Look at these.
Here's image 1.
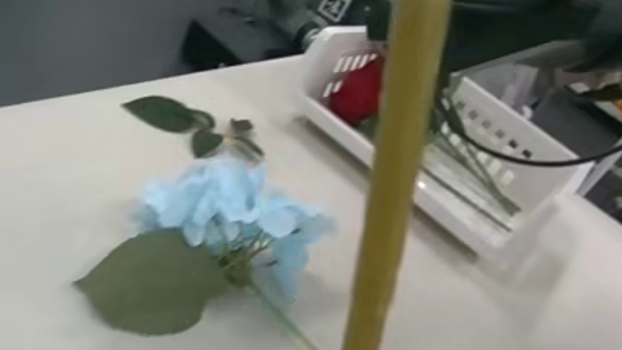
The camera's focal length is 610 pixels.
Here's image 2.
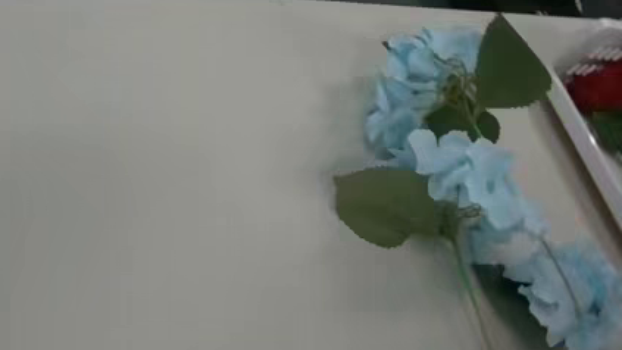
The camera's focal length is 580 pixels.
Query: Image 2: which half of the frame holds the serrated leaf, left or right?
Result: Right.
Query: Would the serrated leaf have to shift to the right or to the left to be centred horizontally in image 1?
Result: Right.
